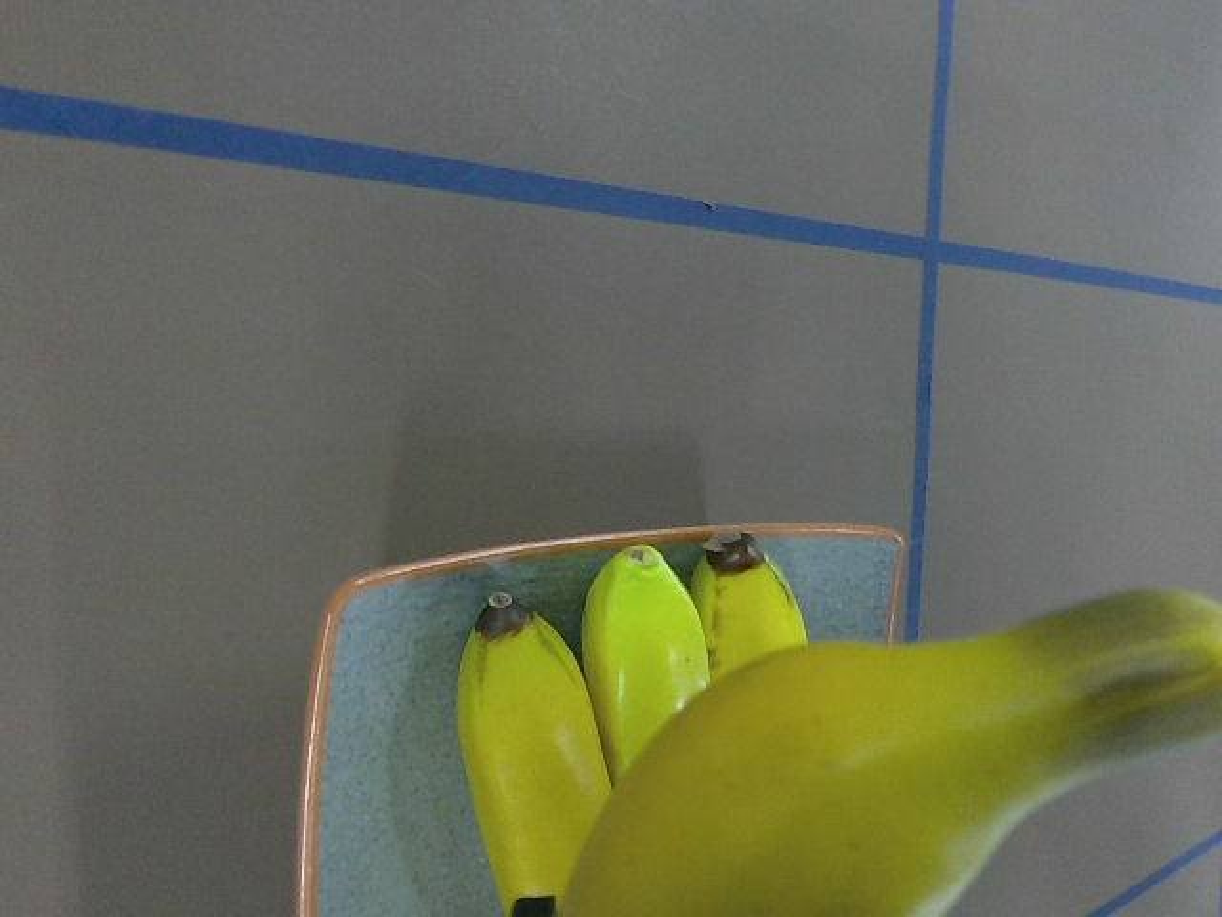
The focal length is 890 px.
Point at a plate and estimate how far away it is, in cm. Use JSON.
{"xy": [388, 845], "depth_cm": 23.6}
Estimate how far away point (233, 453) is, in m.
0.25
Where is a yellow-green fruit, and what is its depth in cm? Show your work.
Position in the image: (642, 640)
Edges: (587, 673), (704, 645)
Size in the image = √((704 - 587)² + (673 - 645)²) = 120 px
True size ≈ 3.3 cm
Distance = focal length × true size / size in the image = 890 × 3.3 / 120 = 24.5 cm
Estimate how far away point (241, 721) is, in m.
0.26
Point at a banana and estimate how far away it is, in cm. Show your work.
Position in the image: (527, 734)
Edges: (465, 765), (597, 733)
Size in the image = √((597 - 465)² + (765 - 733)²) = 136 px
True size ≈ 3.5 cm
Distance = focal length × true size / size in the image = 890 × 3.5 / 136 = 22.9 cm
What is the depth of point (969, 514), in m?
0.45
